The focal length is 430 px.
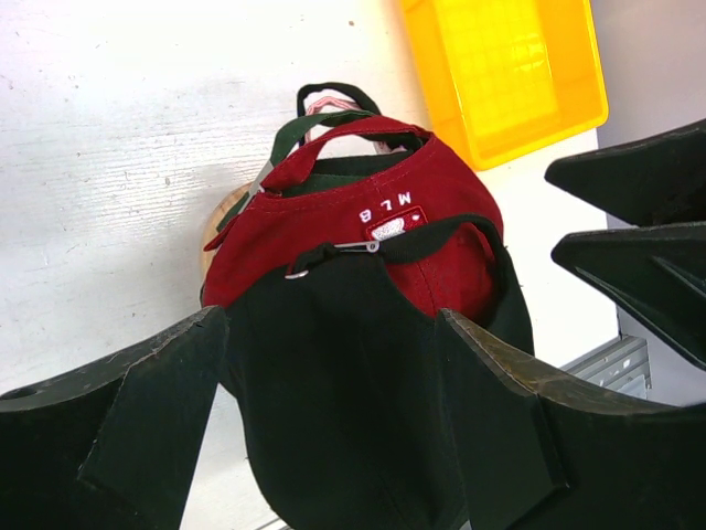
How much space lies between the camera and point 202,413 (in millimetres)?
126

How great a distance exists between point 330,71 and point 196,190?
0.184m

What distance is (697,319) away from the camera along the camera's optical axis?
0.179 m

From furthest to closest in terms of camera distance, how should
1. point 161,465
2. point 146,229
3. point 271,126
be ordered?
1. point 271,126
2. point 146,229
3. point 161,465

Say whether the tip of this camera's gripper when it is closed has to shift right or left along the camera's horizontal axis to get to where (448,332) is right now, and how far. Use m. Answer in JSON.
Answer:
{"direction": "right", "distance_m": 0.037}

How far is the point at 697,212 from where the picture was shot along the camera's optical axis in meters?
0.221

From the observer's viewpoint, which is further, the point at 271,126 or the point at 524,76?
the point at 524,76

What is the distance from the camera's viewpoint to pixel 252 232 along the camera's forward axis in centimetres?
20.8

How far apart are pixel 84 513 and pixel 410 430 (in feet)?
0.414

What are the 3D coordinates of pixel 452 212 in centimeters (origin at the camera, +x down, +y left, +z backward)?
(-2.8, -5.3, -21.4)

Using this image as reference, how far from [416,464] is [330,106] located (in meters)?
0.190

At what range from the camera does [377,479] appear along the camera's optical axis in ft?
0.602

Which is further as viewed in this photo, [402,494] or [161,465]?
[402,494]

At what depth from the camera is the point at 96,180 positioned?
35.2 cm

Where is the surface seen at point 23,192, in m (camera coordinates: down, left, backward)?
(-0.059, 0.248, -0.331)

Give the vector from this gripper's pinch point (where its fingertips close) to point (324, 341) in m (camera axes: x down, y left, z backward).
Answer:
(0.014, 0.003, -0.034)

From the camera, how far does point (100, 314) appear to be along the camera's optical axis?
0.360 metres

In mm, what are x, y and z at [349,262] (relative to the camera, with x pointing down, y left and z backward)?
(-3, -2, -185)

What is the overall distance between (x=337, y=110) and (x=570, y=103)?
1.548 feet

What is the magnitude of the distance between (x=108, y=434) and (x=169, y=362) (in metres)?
0.026

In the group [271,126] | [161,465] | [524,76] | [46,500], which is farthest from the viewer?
[524,76]

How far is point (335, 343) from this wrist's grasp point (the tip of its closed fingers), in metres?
0.036

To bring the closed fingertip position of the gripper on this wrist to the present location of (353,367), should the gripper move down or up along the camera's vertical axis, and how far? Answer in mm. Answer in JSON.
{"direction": "down", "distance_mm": 24}

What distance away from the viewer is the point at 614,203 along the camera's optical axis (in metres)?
0.230

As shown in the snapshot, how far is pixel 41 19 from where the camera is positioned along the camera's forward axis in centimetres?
33.0

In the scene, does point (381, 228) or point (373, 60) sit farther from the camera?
point (373, 60)

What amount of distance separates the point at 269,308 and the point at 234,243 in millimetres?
40
